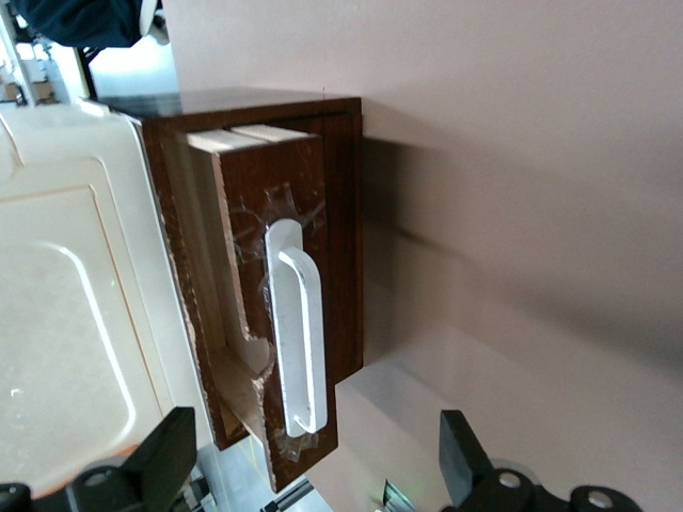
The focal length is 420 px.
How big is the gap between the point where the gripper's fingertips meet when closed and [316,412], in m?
0.19

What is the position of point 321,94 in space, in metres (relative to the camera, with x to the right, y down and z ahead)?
(-0.024, -0.175, 0.430)

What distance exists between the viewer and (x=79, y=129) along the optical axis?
29.9cm

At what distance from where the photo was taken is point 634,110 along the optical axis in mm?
234

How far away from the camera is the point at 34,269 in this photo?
308 mm

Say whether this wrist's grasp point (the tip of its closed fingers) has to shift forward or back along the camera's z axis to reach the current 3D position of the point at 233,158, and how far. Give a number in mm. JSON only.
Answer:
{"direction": "forward", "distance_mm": 94}

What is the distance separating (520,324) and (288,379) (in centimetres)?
20.0

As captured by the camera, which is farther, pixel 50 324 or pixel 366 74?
pixel 366 74

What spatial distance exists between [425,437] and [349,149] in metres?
0.36

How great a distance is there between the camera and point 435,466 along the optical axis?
1.698 ft

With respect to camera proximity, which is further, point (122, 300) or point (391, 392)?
point (391, 392)

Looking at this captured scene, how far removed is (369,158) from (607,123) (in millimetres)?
224

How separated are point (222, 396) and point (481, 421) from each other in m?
0.27

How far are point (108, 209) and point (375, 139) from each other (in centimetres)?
24.7

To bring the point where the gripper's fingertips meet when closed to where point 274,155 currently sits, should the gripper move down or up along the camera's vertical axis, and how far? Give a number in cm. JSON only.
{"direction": "up", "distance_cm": 12.4}

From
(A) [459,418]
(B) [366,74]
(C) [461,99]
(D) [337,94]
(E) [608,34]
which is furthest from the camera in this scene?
(D) [337,94]

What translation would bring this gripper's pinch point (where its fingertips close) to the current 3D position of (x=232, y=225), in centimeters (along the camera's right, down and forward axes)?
(-6.2, -7.7, 10.9)

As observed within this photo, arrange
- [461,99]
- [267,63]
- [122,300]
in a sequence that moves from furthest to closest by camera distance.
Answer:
[267,63] → [122,300] → [461,99]

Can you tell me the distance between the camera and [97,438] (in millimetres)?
373

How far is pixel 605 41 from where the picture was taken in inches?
9.22

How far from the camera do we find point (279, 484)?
40.1 cm

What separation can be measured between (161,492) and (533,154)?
28.9 cm

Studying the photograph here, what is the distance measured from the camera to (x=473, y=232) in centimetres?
35.2

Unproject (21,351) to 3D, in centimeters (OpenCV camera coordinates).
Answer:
(-25.0, 6.9, 31.9)

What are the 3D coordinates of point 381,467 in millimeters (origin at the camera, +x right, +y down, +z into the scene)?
(57, 320, 641)

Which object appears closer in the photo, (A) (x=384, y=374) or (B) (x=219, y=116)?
(B) (x=219, y=116)

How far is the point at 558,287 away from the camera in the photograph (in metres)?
0.31
